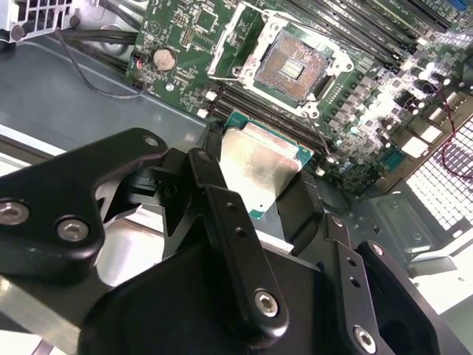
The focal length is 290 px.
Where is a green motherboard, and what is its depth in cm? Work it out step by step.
Location: (345, 78)
Opposite edges: (158, 97), (462, 97)
Apparent size = 462 − 158 = 304 px
True size ≈ 30.3 cm
Depth = focal length × true size / apparent size = 290 × 30.3 / 304 = 28.9 cm
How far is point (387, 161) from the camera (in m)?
0.336
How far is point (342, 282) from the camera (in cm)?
8.3
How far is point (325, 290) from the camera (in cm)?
8.6
